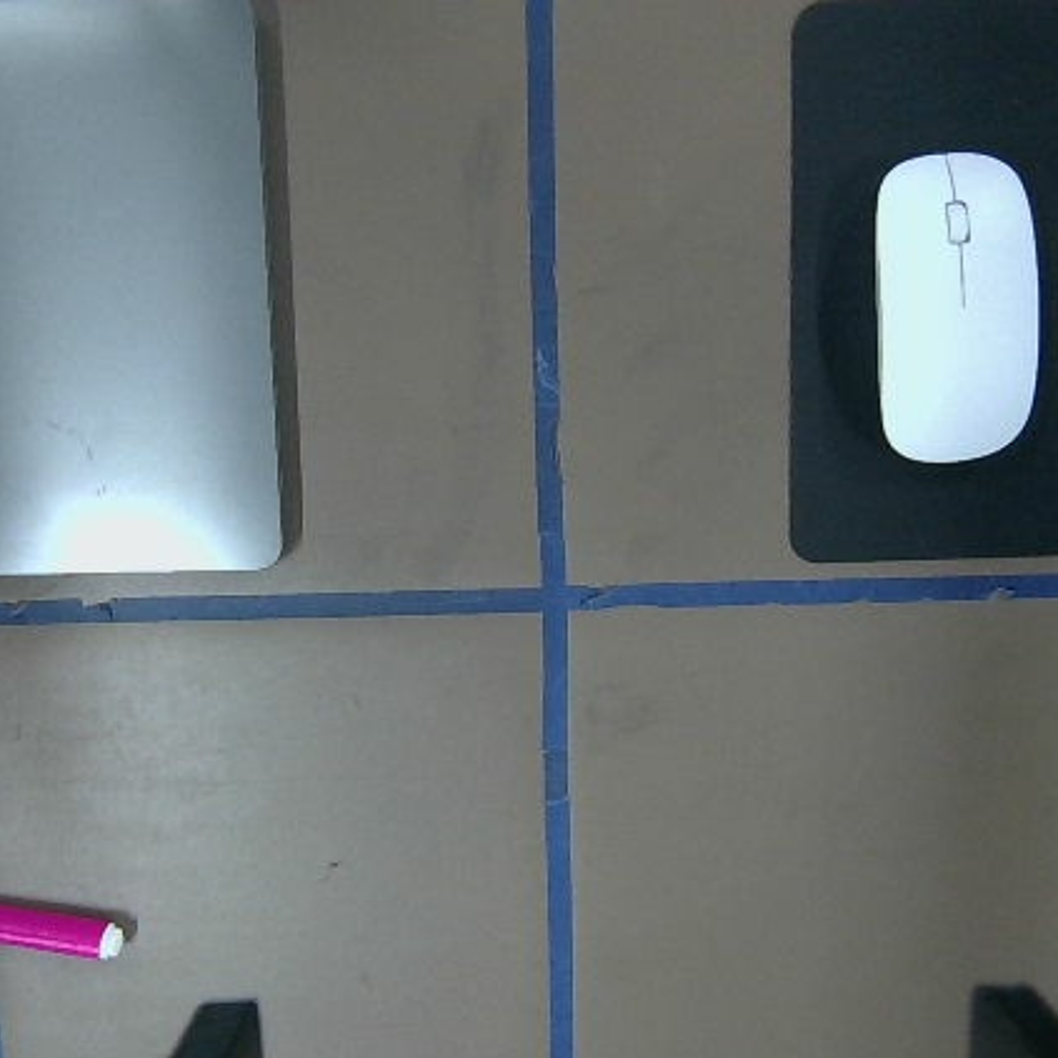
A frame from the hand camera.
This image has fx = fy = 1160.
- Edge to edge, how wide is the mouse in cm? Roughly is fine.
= 6
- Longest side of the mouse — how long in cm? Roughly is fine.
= 11
